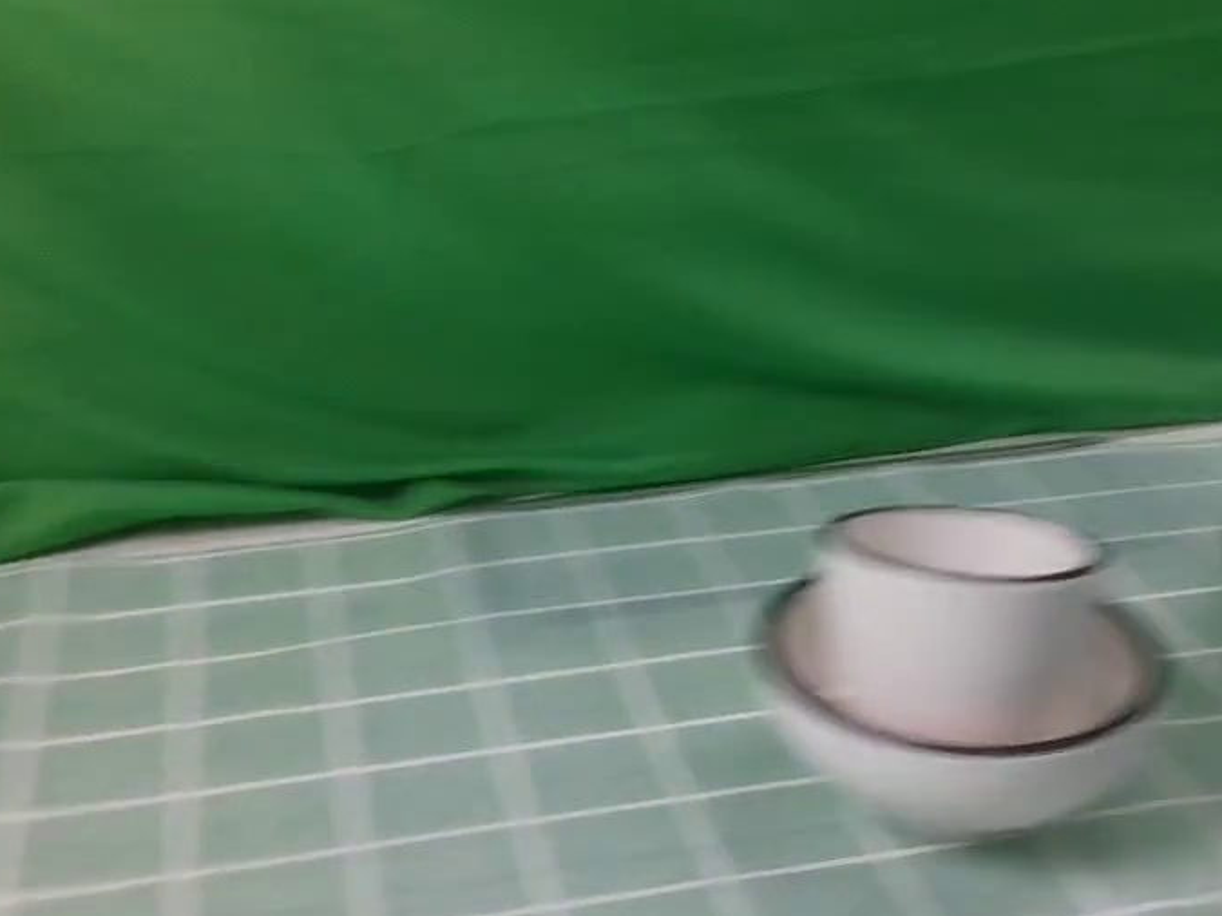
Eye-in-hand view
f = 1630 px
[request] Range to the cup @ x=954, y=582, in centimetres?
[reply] 41.7cm or so.
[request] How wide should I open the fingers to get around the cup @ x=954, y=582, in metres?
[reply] It's about 0.074m across.
